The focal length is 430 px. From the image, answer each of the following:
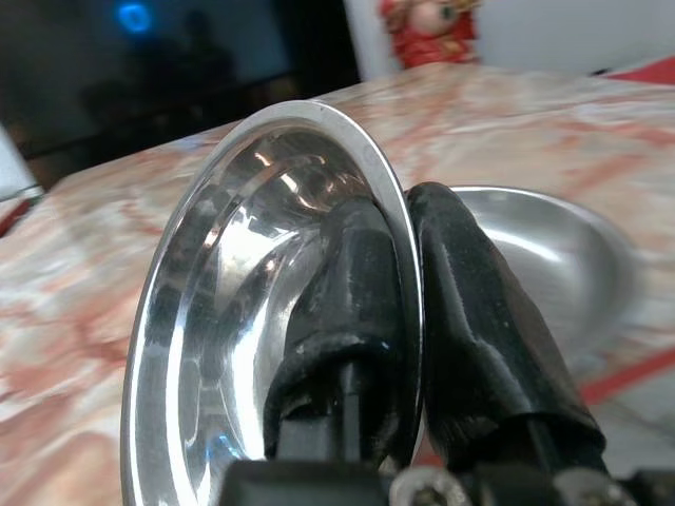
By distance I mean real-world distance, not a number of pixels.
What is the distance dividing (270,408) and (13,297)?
16.96 inches

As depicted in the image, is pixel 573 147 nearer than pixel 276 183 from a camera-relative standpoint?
No

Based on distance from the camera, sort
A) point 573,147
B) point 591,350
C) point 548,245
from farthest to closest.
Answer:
point 573,147
point 548,245
point 591,350

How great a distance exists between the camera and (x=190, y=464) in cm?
15.7

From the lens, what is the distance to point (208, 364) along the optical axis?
17.8 cm

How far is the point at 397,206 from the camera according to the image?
8.0 centimetres

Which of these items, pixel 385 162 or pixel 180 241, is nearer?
pixel 385 162

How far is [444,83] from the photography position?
2.546ft

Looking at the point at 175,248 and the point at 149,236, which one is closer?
the point at 175,248

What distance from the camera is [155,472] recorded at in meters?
0.154

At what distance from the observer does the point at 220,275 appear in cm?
18.5

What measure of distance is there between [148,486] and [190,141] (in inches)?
28.03

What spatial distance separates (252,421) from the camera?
0.530ft

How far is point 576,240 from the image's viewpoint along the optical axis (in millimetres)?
243

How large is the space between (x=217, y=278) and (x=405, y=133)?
0.422 meters

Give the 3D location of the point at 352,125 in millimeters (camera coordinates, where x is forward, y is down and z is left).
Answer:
(99, -29, -4)

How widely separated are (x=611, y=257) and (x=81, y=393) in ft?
1.019

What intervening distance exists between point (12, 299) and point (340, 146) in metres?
0.416

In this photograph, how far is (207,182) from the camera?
17.0 centimetres

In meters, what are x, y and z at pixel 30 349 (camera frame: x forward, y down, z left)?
(0.309, 0.074, 0.223)

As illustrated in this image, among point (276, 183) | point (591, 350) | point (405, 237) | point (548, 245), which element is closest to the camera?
point (405, 237)

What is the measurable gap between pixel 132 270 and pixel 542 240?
0.339m

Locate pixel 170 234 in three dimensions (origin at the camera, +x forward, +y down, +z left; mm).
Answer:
(180, -6, 70)
